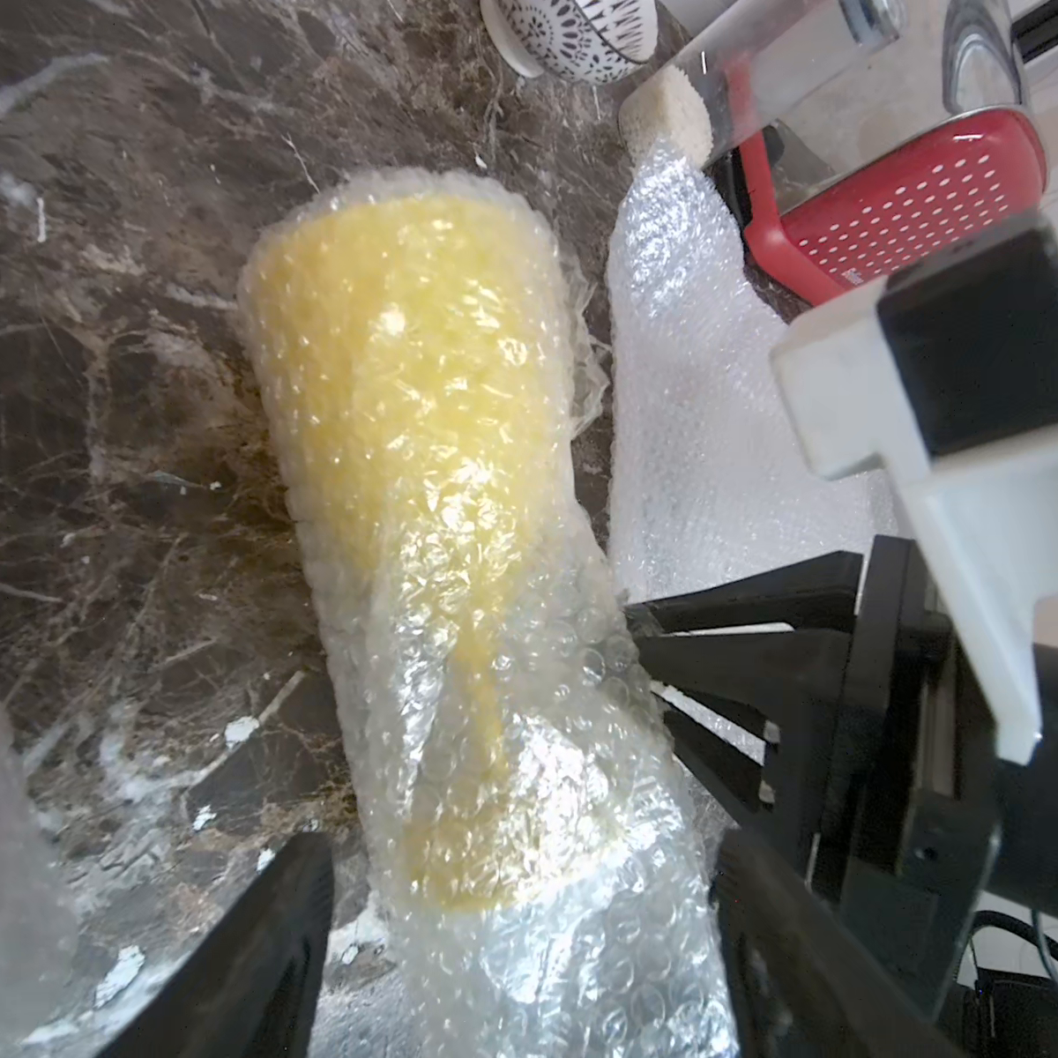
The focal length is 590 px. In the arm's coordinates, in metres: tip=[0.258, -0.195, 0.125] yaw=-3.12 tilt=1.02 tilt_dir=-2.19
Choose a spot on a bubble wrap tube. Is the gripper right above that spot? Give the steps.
Bubble wrap tube: at (538, 872)
Spot straight below the gripper: (246, 793)
Error right in the picture ≈ 0.041 m
Error up in the picture ≈ -0.014 m
Picture right, in the arm's axes = (cos(yaw), sin(yaw)) = (cos(-3.12), sin(-3.12)) = (-1.000, -0.022)
Picture up, in the arm's axes = (-sin(yaw), cos(yaw)) = (0.022, -1.000)
Move = error right × picture right + error up × picture up = 0.041 × (-1.000, -0.022) + (-0.014) × (0.022, -1.000) = (-0.041, 0.013) m
New position = tip + move = (0.258, -0.195) + (-0.041, 0.013) = (0.217, -0.182) m
Length of the move = √((-0.041)² + 0.013²) = 0.043 m
Lined up (within 0.02 m)? 0.043 ≥ 0.02, so no
